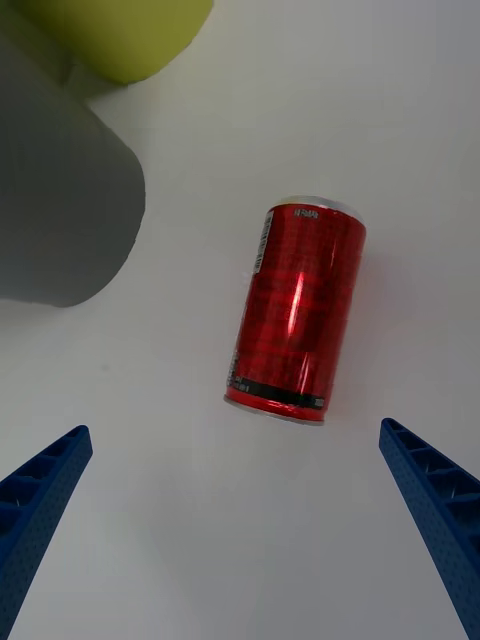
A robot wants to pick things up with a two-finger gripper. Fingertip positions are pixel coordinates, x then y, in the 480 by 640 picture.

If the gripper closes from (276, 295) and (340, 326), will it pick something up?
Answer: No

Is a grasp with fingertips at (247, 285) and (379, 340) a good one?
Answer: Yes

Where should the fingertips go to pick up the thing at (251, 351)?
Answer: [[240, 305], [384, 328]]

